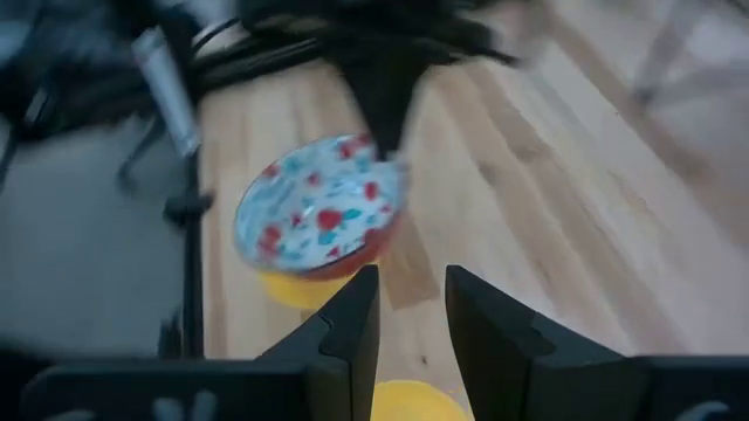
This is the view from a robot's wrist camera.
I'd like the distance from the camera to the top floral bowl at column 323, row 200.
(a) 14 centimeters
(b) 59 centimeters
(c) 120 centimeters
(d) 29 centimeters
d
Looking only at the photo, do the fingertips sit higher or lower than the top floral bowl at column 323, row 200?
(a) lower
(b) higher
a
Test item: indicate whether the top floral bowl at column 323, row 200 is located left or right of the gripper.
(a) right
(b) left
b
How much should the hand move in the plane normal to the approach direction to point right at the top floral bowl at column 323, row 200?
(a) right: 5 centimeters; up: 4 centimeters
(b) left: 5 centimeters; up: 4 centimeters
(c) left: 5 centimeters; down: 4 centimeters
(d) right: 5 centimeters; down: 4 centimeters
c
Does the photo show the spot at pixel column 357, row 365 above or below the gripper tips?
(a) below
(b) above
a
